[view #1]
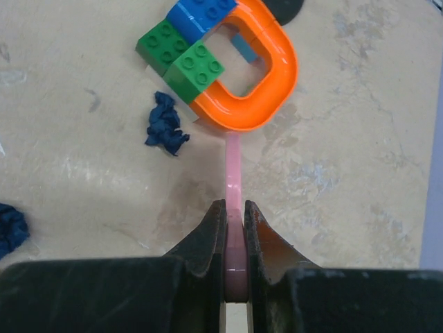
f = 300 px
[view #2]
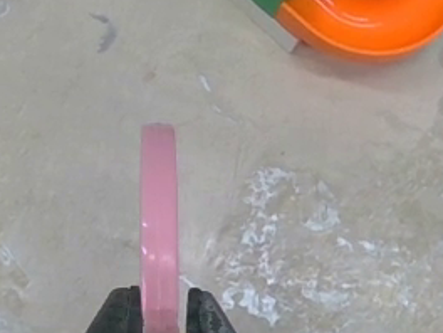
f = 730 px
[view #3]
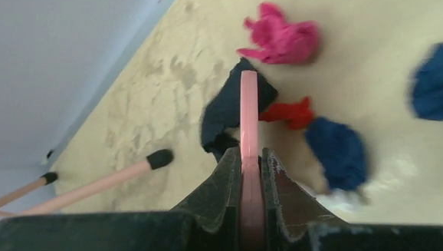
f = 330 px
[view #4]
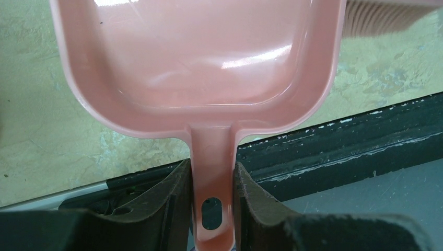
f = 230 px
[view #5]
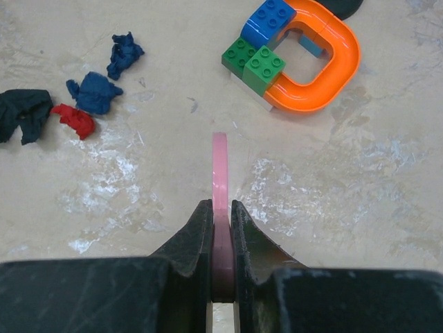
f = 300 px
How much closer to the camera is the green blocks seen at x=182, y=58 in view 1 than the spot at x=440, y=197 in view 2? 13.6 centimetres
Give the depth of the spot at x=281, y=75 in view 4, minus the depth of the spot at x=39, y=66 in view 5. -21.8 centimetres
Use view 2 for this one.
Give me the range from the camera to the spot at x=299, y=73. 37.3 centimetres
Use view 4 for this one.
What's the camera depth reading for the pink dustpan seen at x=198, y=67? 14.8 centimetres
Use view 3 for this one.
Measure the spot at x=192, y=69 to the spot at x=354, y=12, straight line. 18.3 centimetres
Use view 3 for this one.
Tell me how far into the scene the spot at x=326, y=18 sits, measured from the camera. 25.5 centimetres
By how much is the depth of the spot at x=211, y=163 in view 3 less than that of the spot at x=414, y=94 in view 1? 10.2 centimetres
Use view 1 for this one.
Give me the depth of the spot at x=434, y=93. 47.6 centimetres
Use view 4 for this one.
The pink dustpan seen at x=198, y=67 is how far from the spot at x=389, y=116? 30.8 centimetres
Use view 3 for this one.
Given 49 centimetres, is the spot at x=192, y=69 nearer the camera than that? yes
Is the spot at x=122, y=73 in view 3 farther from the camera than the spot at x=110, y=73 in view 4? yes
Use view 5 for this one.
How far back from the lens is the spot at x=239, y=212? 12.4 centimetres
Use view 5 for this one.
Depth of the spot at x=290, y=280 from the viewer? 3.3 centimetres
